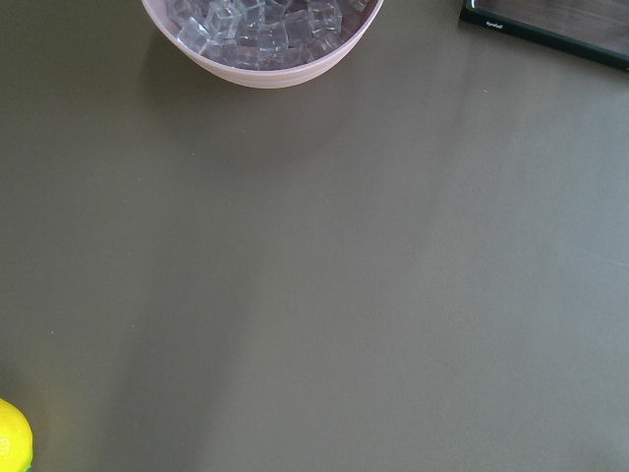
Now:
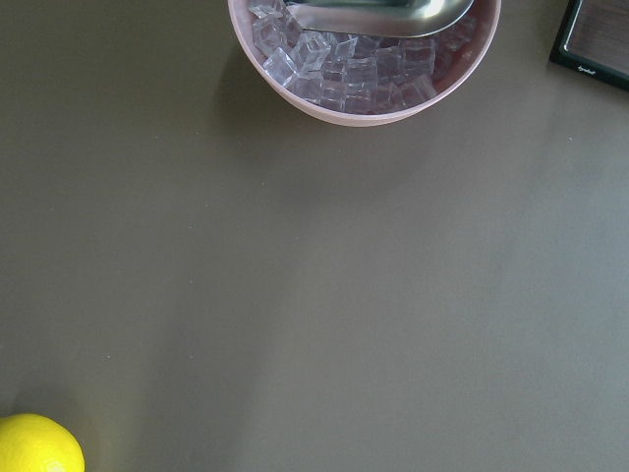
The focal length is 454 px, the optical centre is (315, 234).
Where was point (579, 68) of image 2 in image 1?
[487, 23]
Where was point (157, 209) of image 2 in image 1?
[91, 186]
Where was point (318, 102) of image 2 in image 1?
[234, 66]
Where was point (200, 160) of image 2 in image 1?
[130, 136]
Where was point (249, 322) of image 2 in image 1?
[188, 287]
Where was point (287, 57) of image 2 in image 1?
[200, 27]
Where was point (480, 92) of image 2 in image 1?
[396, 54]
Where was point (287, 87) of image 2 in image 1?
[202, 54]
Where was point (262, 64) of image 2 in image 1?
[175, 34]
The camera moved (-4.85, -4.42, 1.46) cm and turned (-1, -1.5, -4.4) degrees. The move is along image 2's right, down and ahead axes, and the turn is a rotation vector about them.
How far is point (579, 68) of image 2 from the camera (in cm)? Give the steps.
Match in image 1: (487, 23)
Lens distortion: small
Corrected for the turn = (487, 23) rotated by (1, 1.5, 4.4) degrees = (519, 26)
Shift in x = 519 − 579 = -60 px
Pixels from centre = 519 − 315 = 204 px
Depth = (focal length × move right − pixels from centre × move ahead) / shift = (454 × (-4.85) − 204 × 1.46) / (-60) = (-2201.9 − 297.84) / (-60) = -2499.74 / (-60) = 41.7 cm
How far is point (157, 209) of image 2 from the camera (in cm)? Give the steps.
Match in image 1: (91, 186)
Lens distortion: small
Corrected for the turn = (91, 186) rotated by (1, 1.5, 4.4) degrees = (110, 162)
Shift in x = 110 − 157 = -47 px
Pixels from centre = 110 − 315 = -205 px
Depth = (focal length × move right − pixels from centre × move ahead) / shift = (454 × (-4.85) − (-205) × 1.46) / (-47) = (-2201.9 − (-299.3)) / (-47) = -1902.6 / (-47) = 40.5 cm
